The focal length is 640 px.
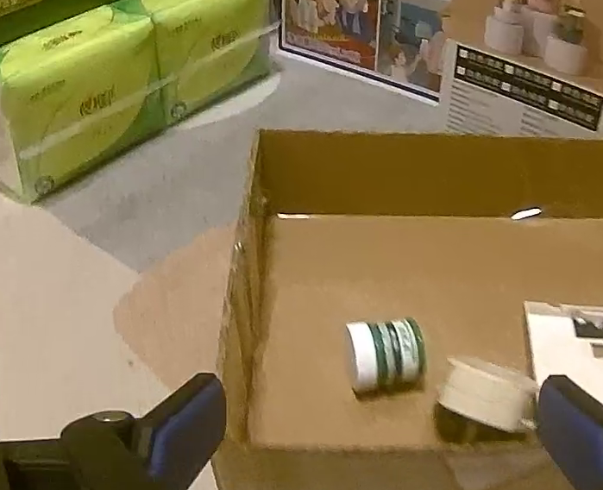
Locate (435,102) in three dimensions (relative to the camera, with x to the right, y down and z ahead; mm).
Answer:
(113, -122, 533)

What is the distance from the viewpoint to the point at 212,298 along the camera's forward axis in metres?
0.353

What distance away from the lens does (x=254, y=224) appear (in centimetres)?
33.4

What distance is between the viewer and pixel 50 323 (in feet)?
1.112

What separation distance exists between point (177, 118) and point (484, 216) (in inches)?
9.99

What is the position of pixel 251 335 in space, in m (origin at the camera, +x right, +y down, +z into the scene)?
(-0.024, 0.043, 0.304)

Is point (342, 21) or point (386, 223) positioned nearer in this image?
point (386, 223)

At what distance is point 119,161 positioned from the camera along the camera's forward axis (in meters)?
0.462

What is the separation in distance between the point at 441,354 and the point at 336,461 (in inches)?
5.05

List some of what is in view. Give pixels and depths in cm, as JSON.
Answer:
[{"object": "green-banded bottle", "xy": [386, 357], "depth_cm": 28.4}]

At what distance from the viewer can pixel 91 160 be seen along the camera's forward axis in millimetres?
445

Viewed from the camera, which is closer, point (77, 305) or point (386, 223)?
point (77, 305)

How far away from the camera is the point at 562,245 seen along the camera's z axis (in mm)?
381

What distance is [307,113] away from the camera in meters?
0.517

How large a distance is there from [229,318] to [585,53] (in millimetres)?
262

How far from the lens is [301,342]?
0.326 metres

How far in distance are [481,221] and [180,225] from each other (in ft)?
0.628

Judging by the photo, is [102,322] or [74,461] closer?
[74,461]
